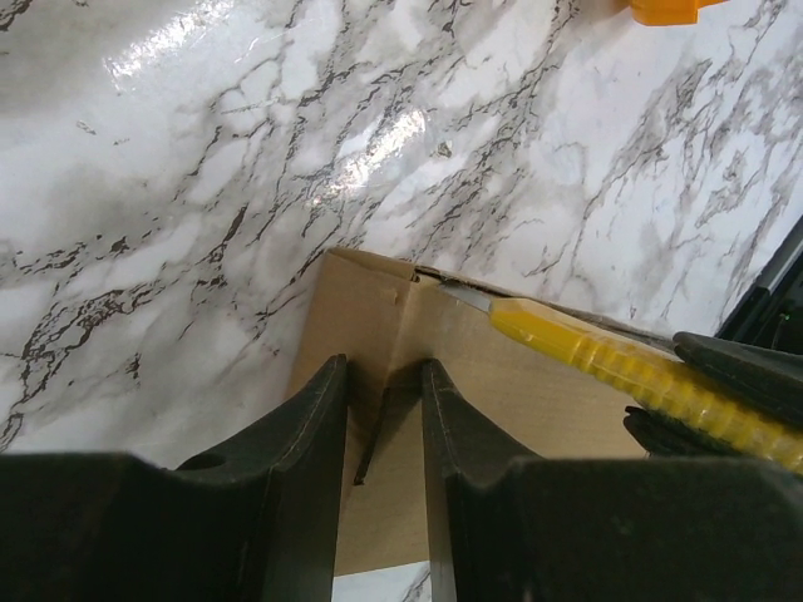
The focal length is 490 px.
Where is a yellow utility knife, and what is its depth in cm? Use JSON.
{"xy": [650, 375], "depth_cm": 10.2}
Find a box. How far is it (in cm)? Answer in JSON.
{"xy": [380, 310], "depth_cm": 14.1}
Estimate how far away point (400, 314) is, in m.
0.14
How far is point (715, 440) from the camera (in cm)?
9.5
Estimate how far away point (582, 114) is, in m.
0.23
